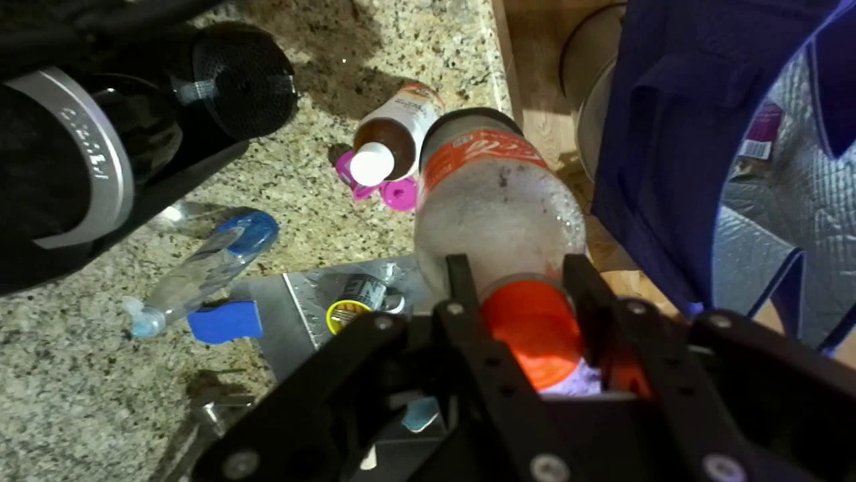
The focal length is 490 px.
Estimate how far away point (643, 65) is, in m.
0.61
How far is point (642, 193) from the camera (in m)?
0.63
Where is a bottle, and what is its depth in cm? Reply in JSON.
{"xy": [242, 238], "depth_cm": 63.8}
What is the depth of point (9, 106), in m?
0.31
